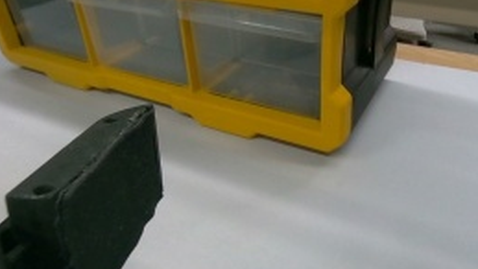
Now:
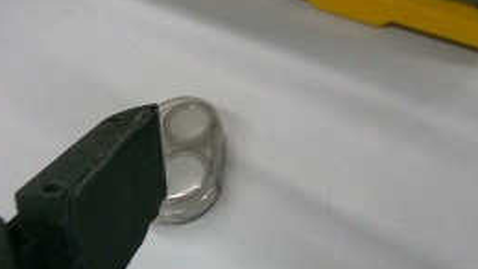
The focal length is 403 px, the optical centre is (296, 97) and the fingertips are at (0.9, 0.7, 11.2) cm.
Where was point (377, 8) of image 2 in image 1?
[246, 123]
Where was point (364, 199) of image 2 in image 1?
out of view
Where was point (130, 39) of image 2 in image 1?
[30, 154]
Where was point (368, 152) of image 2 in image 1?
[221, 239]
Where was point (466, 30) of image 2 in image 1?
[310, 137]
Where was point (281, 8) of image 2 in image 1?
[173, 125]
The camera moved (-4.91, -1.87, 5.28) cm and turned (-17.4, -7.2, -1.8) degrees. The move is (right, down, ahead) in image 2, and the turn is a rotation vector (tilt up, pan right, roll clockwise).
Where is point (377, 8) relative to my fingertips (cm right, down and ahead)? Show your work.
In image 1: (246, 123)
Lens distortion: small
With the camera's turn undone = (246, 123) rotated by (17.4, 7.2, 1.8) degrees = (298, -2)
Shift in x = 298 − 377 = -79 px
Pixels from centre = 298 − 296 = 2 px
Depth = (focal length × move right − pixels from centre × move ahead) / shift = (403 × (-4.91) − 2 × 5.28) / (-79) = (-1978.73 − 10.56) / (-79) = -1989.29 / (-79) = 25.2 cm
Right of the camera = (x − centre x) × depth / focal length = (377 − 296) × 25.2 / 403 = 5.1 cm
Down from the camera = (y − centre y) × depth / focal length = (8 − 97) × 25.2 / 403 = -5.6 cm
Offset = (right, down, depth) − fingertips = (5.1, -5.6, 25.2) − (0.9, 0.7, 11.2) = (4.2, -6.3, 14.0) cm
Would closing now pinch that exact spot? no
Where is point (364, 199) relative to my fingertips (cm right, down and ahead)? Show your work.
In image 1: out of view, so can't triangulate
Estimated depth ≈ 17.9 cm
Right of the camera = (x − centre x) × depth / focal length = (364 − 296) × 17.9 / 403 = 3.0 cm
Down from the camera = (y − centre y) × depth / focal length = (199 − 97) × 17.9 / 403 = 4.5 cm
Offset = (right, down, depth) − fingertips = (3.0, 4.5, 17.9) − (0.9, 0.7, 11.2) = (2.1, 3.8, 6.7) cm
Would closing now pinch that exact spot? no
